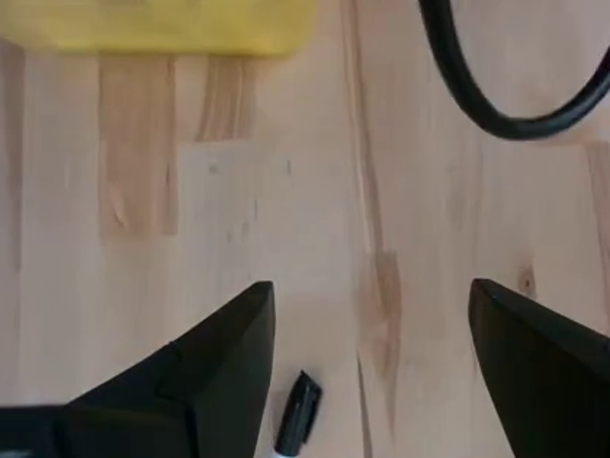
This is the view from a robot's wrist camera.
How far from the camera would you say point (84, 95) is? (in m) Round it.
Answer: The camera is 0.26 metres from point (84, 95).
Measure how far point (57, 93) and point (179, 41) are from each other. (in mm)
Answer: approx 78 millimetres
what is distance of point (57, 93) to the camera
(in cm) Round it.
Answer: 27 centimetres, roughly.
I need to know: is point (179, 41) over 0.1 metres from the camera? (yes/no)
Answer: Yes
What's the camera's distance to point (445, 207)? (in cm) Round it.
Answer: 23 centimetres.
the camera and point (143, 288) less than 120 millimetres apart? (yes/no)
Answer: No
